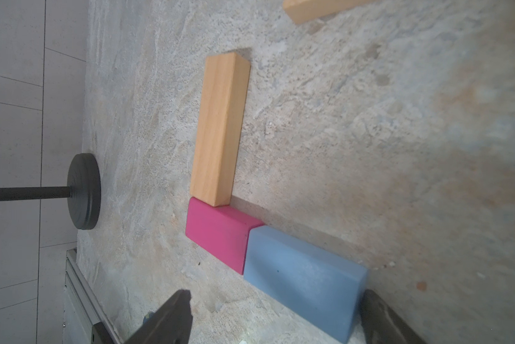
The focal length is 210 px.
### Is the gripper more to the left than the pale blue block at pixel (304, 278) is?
yep

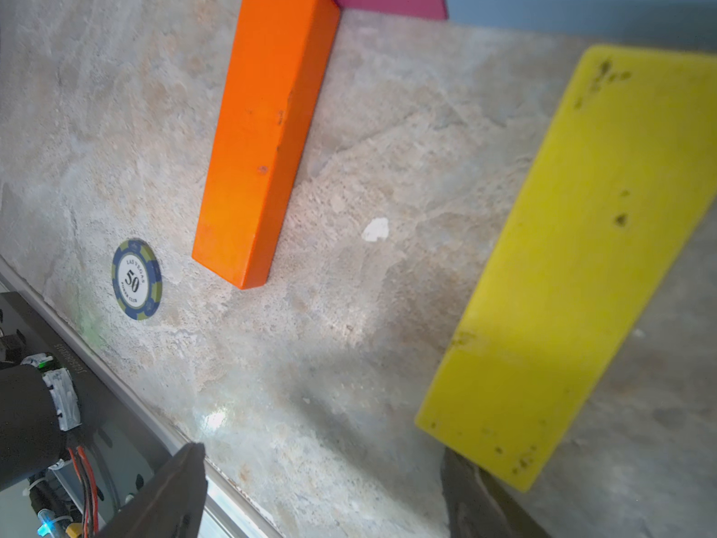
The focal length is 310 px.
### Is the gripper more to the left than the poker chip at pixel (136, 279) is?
nope

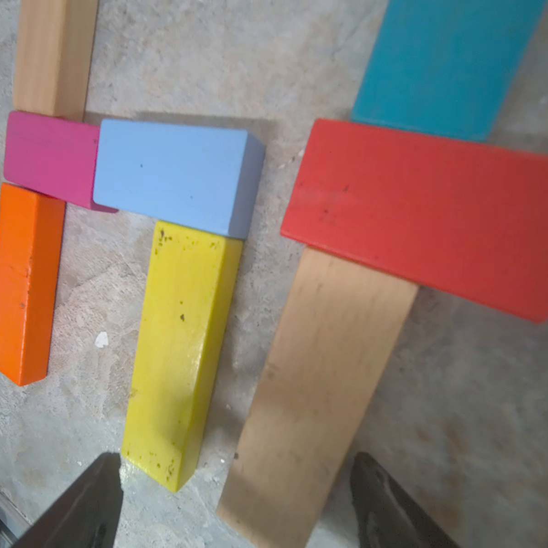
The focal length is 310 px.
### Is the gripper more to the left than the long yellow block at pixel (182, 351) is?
nope

